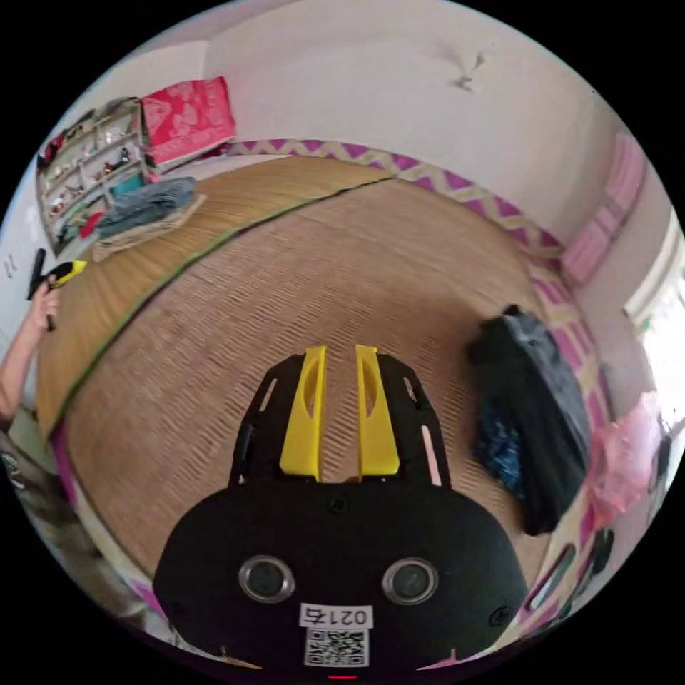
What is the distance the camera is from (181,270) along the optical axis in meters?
0.48

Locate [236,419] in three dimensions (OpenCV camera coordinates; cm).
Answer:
(-17.9, 12.1, 29.7)

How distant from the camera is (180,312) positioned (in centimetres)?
40.0

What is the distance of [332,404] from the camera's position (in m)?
0.34

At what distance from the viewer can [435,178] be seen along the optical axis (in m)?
1.48

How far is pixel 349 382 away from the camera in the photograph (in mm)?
377

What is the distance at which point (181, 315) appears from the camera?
39.7cm

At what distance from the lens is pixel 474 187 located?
1.36m

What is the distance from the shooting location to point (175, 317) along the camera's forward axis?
1.282 feet

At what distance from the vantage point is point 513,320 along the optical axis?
484mm
